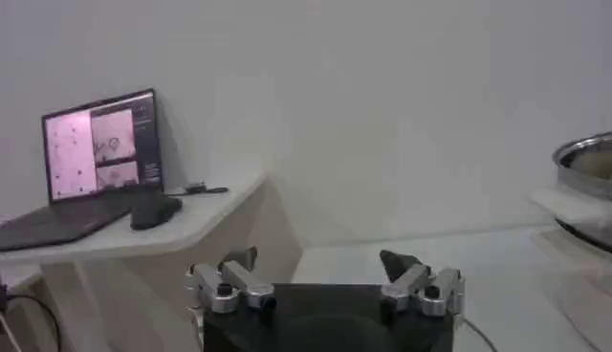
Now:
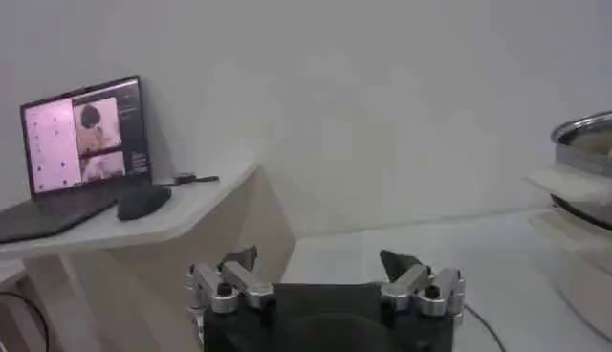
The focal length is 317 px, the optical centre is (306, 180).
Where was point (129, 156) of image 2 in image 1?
[142, 166]
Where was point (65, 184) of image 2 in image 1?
[81, 191]
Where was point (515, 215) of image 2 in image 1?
[522, 230]
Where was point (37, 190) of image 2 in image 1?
[55, 197]
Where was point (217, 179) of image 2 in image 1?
[226, 190]
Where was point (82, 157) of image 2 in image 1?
[98, 166]
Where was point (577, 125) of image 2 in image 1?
[579, 145]
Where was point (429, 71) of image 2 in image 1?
[435, 87]
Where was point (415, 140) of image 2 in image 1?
[421, 154]
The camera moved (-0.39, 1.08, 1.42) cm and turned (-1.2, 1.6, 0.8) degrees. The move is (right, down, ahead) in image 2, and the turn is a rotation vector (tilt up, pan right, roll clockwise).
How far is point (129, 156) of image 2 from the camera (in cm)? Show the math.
Same point in image 1: (142, 166)
Lens distortion: small
With the camera's turn undone = (142, 166) rotated by (1.2, -1.6, -0.8) degrees = (130, 161)
Disparity in y = 161 − 156 = 5 px, too small to triangulate
Estimated depth ≈ 71.8 cm
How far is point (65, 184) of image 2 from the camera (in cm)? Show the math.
Same point in image 1: (81, 191)
Lens distortion: small
With the camera's turn undone = (81, 191) rotated by (1.2, -1.6, -0.8) degrees = (68, 188)
Disparity in y = 188 − 184 = 4 px, too small to triangulate
Estimated depth ≈ 75.4 cm
